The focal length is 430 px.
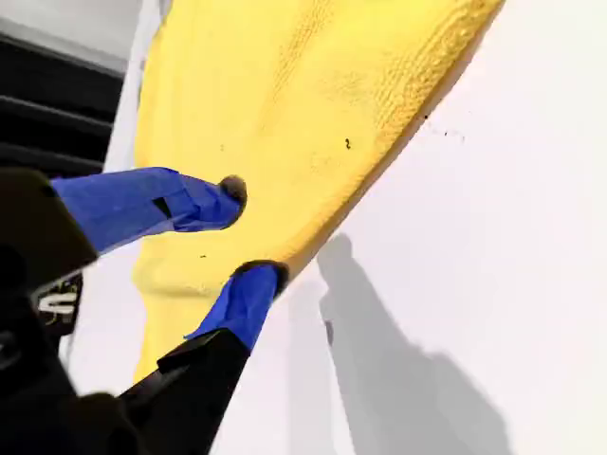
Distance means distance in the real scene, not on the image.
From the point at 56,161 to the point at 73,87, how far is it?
0.25 m

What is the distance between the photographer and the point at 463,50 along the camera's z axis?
0.12m

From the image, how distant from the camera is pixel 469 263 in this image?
0.366 ft

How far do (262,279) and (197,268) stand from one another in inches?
5.43

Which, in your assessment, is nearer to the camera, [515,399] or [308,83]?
[515,399]

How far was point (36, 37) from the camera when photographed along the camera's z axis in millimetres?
1196

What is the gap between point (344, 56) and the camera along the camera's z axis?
0.16 metres

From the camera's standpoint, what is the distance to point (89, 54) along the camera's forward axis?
4.205 ft

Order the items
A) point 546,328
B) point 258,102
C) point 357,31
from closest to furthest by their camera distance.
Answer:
point 546,328 → point 357,31 → point 258,102

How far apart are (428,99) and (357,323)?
2.94 inches

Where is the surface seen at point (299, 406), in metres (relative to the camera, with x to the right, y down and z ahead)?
(-0.003, 0.067, 0.160)

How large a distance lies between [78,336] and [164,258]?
609 mm

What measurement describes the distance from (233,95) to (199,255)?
0.10 m

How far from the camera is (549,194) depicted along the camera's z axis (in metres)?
0.10

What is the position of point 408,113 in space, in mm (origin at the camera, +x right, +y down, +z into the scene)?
(31, -35, 133)

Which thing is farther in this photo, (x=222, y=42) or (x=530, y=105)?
(x=222, y=42)

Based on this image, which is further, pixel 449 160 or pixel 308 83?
pixel 308 83

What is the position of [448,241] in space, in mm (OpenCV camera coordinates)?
(39, 4, 118)

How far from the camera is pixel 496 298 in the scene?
10.4cm

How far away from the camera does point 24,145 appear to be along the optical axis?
1.18 meters

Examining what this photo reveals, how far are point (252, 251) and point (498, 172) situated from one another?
119mm

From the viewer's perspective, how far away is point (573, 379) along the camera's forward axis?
3.50 inches

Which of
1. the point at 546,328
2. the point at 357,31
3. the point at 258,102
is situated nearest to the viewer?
the point at 546,328
